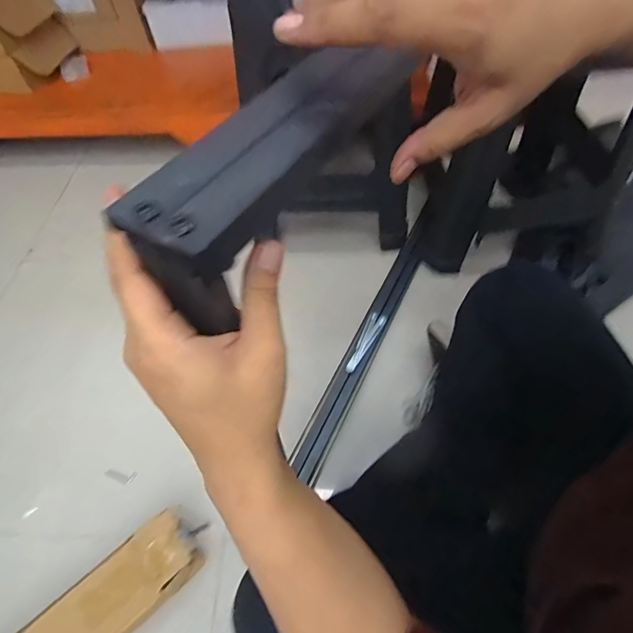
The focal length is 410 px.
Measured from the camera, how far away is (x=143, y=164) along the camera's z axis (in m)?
1.22

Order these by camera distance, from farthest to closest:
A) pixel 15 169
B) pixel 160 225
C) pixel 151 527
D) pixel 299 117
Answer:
pixel 15 169, pixel 151 527, pixel 299 117, pixel 160 225

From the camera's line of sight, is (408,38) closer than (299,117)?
Yes

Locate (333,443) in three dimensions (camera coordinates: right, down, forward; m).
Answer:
(0.030, 0.221, 0.711)

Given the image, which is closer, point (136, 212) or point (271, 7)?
point (136, 212)

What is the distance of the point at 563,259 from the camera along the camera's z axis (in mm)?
843

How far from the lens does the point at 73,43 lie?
1.34 metres

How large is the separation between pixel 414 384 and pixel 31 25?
1613 mm

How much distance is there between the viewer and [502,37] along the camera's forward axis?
195 millimetres

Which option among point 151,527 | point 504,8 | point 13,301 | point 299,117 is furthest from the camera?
point 13,301

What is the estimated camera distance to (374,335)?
0.82 meters

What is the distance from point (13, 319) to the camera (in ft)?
3.12

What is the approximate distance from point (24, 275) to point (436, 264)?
102.4cm

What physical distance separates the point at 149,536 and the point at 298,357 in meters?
0.36

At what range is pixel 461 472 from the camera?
1.807ft

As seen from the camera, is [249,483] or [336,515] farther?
[336,515]

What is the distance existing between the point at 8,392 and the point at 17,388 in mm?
18

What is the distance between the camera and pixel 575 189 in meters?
1.04

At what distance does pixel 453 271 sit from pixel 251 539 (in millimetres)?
788

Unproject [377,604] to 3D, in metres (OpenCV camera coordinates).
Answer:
(0.043, 0.200, 0.282)

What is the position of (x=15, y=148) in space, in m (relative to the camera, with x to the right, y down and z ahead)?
(-0.946, -0.527, 1.301)

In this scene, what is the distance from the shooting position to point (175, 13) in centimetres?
127.2

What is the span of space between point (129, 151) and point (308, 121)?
4.006ft
